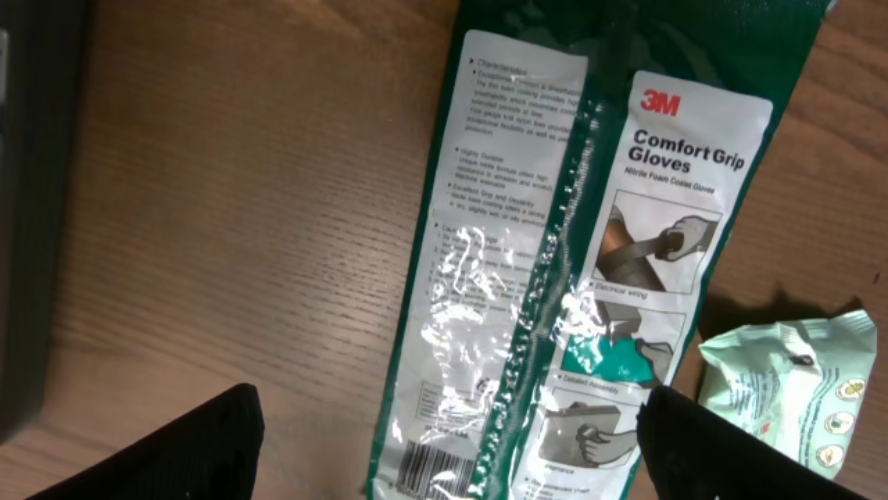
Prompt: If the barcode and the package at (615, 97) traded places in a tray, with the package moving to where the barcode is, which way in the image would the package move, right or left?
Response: Left

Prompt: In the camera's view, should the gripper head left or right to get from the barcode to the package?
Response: Right

